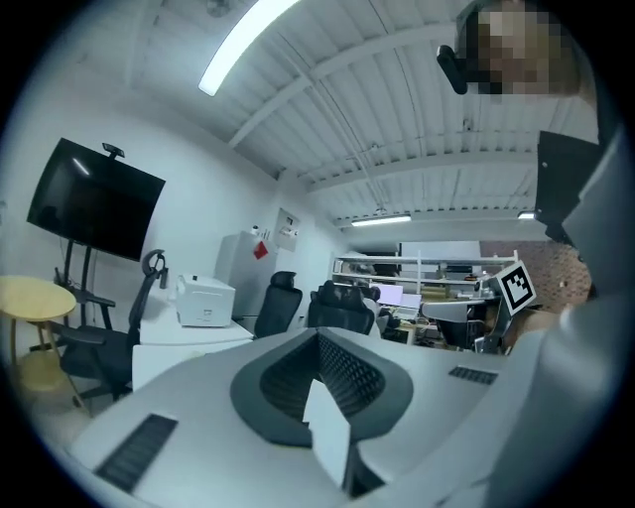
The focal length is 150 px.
### Give the pixel coordinates of a white box. Don't guess: give can't see it if it isn't shown.
(205, 302)

